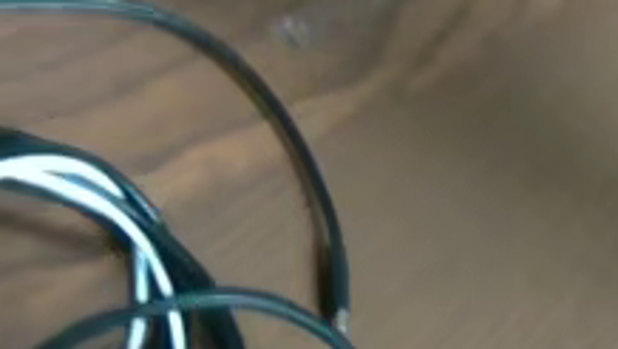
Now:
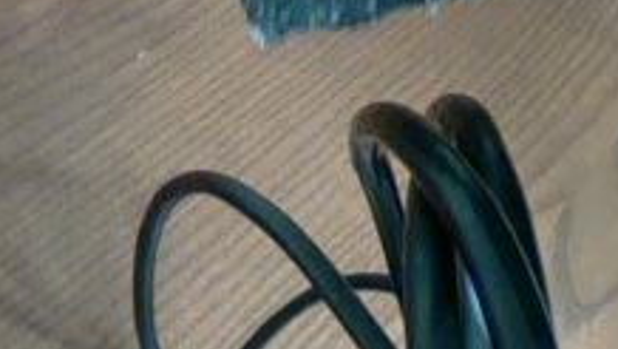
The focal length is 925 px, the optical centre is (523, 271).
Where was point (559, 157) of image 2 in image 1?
out of view
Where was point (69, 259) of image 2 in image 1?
out of view
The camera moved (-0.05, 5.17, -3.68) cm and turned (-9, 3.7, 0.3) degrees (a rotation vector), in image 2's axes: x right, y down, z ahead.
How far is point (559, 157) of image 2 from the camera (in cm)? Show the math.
In image 1: out of view, so can't triangulate
Estimated depth ≈ 44.1 cm
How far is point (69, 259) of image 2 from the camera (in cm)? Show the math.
In image 1: out of view, so can't triangulate
Estimated depth ≈ 27.1 cm
